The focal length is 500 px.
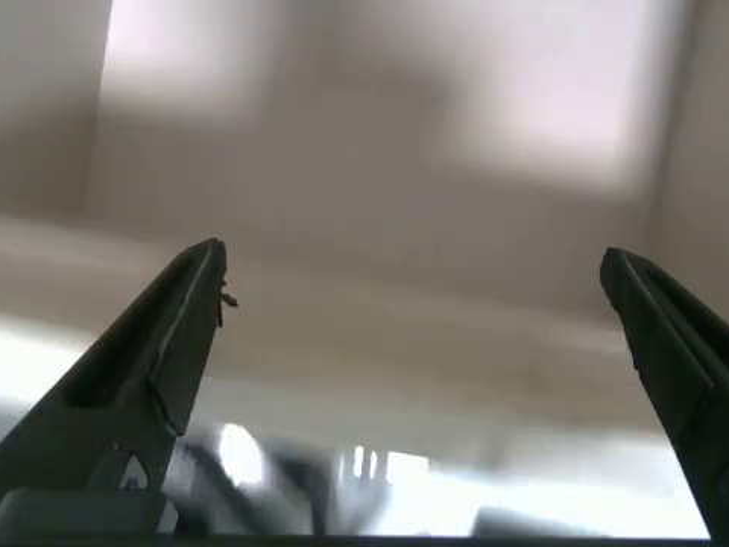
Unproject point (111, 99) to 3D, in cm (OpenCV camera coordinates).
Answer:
(-13.9, -9.6, 27.7)

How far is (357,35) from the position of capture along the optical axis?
0.898 ft

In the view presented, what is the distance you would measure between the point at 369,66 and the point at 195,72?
0.315ft

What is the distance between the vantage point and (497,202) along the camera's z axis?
0.282 metres

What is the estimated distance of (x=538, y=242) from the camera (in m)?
0.283

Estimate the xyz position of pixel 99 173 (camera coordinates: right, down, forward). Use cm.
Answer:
(-14.8, -5.6, 28.1)

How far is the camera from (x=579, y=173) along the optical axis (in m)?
0.280

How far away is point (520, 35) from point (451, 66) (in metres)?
0.042

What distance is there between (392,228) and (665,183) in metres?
0.153

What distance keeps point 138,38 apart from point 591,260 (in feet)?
0.922

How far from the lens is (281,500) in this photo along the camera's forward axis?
0.942 feet

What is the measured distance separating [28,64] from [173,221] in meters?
0.097

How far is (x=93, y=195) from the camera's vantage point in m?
0.283

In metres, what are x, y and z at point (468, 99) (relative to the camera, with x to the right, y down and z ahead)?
(0.058, -0.097, 0.276)

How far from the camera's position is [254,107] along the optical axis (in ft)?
0.909

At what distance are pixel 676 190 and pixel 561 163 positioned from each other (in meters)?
0.061

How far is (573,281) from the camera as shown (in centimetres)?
28.5

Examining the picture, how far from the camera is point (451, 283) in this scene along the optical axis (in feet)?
0.942
